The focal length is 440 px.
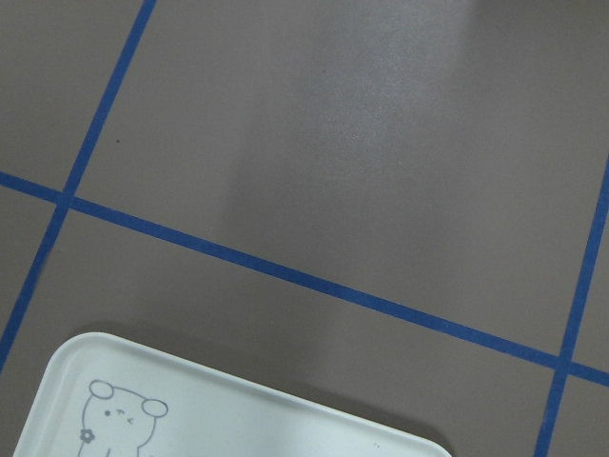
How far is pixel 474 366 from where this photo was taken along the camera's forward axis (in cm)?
33.3

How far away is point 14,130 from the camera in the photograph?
1.138 feet

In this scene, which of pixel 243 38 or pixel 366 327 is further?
pixel 243 38

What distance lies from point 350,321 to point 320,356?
35 mm

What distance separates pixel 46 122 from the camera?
0.348 meters

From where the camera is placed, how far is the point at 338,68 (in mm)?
361

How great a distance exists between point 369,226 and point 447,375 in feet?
0.418

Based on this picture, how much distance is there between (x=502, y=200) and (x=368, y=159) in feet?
0.367

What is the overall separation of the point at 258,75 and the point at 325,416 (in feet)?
0.887

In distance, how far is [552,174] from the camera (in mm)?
354

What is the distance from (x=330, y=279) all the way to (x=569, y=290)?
0.187 metres

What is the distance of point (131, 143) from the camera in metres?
0.348

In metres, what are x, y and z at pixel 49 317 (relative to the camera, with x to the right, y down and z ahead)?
(-0.192, 0.068, 0.329)

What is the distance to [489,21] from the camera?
14.55 inches

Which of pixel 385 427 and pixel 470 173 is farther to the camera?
pixel 470 173

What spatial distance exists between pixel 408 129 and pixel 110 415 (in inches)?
12.37

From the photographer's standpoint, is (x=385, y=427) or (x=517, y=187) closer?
(x=385, y=427)

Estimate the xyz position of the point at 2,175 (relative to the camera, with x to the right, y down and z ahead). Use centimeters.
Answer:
(-23.7, -4.0, 34.2)

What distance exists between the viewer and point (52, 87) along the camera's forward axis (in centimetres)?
35.2

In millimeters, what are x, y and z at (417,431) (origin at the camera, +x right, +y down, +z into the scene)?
(84, 153, 326)

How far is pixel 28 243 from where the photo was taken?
13.23 inches
